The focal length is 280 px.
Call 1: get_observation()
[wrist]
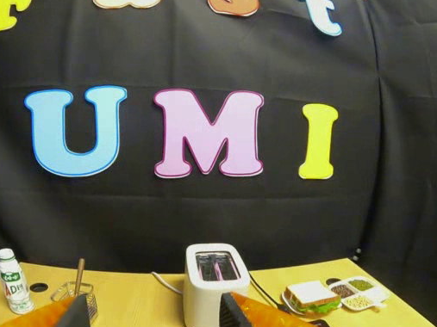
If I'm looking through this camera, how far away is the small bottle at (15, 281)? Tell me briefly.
Around 44.3 centimeters.
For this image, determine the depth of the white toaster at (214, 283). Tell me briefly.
Estimated at 50.0 centimeters.
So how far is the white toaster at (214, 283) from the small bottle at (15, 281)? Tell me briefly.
45.3 centimeters
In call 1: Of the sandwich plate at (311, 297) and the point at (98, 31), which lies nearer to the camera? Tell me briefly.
The sandwich plate at (311, 297) is in front.
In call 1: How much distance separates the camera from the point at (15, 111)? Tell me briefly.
About 71.6 centimeters from the camera.
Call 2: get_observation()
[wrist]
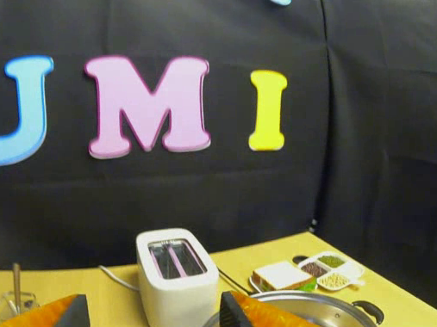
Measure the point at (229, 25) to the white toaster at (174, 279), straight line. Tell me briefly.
Straight line: 86.9 centimeters.
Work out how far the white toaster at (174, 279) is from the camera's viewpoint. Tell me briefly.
42.1 centimeters.
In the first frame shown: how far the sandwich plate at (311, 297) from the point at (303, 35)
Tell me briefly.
Approximately 103.4 centimeters.
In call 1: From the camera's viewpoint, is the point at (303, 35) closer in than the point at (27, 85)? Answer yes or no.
No.
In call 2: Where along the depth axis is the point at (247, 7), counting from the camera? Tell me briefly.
Estimated at 86.2 centimeters.
